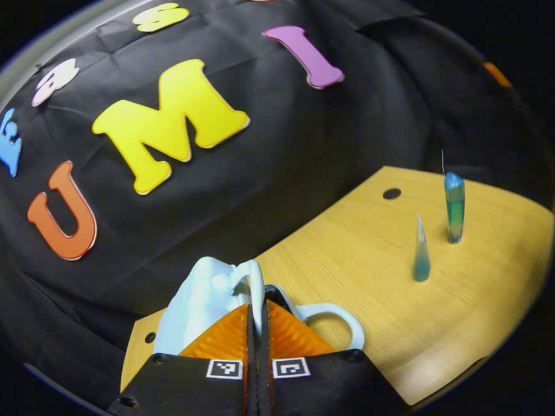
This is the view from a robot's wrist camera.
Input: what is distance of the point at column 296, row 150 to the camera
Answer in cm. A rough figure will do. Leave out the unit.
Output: 49
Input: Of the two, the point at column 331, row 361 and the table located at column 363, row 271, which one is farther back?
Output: table located at column 363, row 271
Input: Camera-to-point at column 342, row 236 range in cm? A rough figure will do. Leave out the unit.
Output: 47
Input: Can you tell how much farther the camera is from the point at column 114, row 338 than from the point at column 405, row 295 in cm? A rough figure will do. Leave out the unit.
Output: 17
